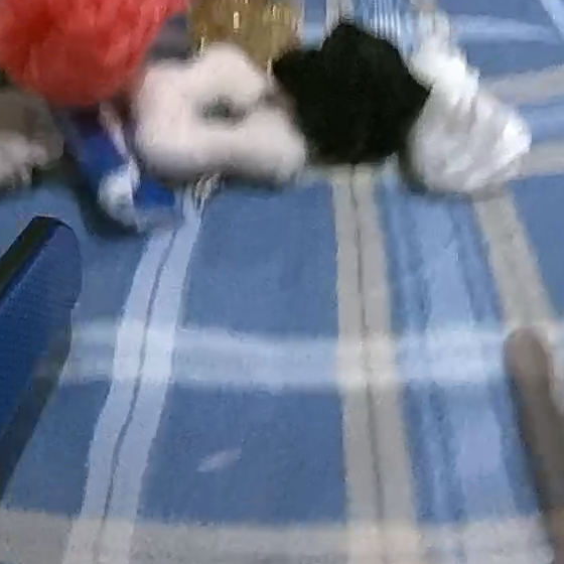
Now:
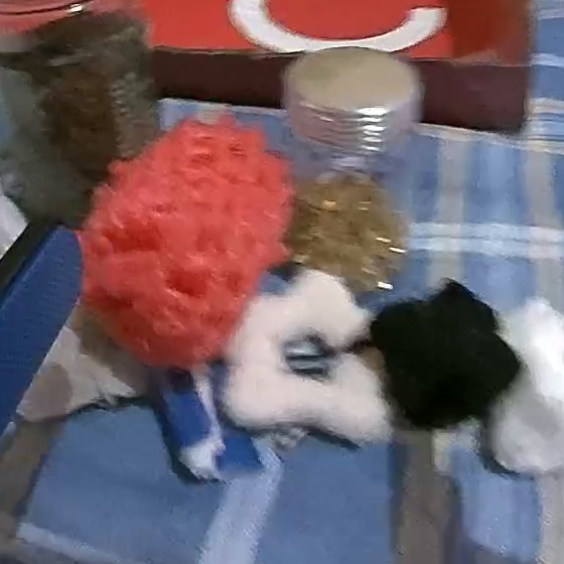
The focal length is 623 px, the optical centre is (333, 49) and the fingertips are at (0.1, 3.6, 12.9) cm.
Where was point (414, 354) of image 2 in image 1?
[319, 76]
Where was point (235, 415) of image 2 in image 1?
[150, 155]
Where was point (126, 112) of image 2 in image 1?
out of view
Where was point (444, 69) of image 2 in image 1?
out of view
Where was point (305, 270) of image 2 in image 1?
[206, 47]
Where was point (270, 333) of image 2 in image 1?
[178, 92]
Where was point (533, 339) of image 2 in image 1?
[436, 62]
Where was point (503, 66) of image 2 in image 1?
out of view
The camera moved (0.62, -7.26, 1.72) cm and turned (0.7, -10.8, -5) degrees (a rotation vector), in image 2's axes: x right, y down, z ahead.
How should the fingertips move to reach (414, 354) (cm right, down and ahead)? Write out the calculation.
In image 1: (319, 76)
Lens distortion: too large to triangulate
Estimated depth: about 15.7 cm
Right of the camera: about 2.3 cm
Down from the camera: about 8.4 cm
Offset = (right, down, depth) - fingertips = (2.3, 8.4, 15.7) - (0.1, 3.6, 12.9) = (2.2, 4.8, 2.8) cm
Between the fingers? no
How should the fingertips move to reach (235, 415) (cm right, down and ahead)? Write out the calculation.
In image 1: (150, 155)
Lens distortion: too large to triangulate
Estimated depth: about 14.7 cm
Right of the camera: about -2.7 cm
Down from the camera: about 10.0 cm
Offset = (right, down, depth) - fingertips = (-2.7, 10.0, 14.7) - (0.1, 3.6, 12.9) = (-2.8, 6.4, 1.8) cm
Between the fingers? no
